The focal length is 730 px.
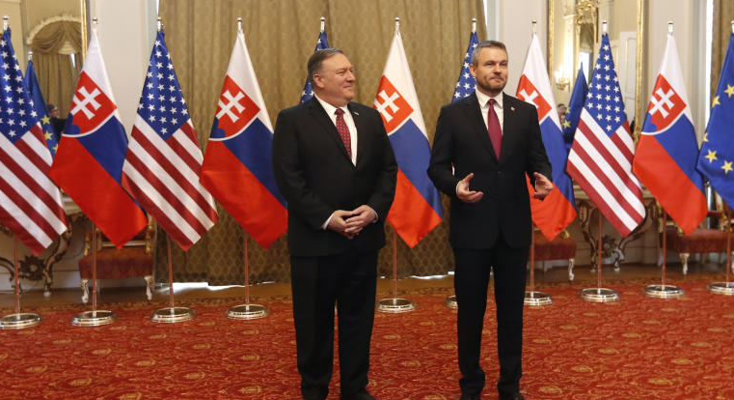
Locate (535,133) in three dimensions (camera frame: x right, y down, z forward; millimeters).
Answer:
(809, -317, 3547)

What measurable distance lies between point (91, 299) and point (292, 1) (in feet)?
11.3

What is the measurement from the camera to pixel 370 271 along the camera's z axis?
3489mm

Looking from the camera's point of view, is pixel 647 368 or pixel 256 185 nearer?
pixel 647 368

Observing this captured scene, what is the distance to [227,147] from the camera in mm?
5564

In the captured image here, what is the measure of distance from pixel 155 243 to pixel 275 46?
2.26m

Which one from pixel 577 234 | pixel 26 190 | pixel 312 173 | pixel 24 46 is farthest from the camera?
pixel 577 234

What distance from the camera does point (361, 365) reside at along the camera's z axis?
354 cm

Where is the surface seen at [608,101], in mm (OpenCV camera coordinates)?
(1971, -801, 6075)

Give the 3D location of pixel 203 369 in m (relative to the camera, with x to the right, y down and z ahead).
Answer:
(-0.97, 1.00, 4.28)

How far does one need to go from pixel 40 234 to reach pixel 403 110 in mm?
3001

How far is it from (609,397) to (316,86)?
213 centimetres

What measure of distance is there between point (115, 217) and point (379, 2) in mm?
3480

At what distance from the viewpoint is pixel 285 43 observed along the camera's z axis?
23.6 ft

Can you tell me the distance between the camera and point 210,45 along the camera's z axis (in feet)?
23.1

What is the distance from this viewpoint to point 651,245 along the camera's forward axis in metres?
8.27

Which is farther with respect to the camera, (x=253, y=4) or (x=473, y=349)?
(x=253, y=4)

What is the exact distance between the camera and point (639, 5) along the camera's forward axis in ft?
26.7

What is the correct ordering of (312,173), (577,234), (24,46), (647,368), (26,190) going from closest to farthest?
(312,173) < (647,368) < (26,190) < (24,46) < (577,234)

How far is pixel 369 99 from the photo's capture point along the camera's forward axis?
7.43m

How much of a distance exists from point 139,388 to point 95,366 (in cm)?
60

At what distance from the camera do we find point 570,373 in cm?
415

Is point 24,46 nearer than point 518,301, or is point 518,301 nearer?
point 518,301
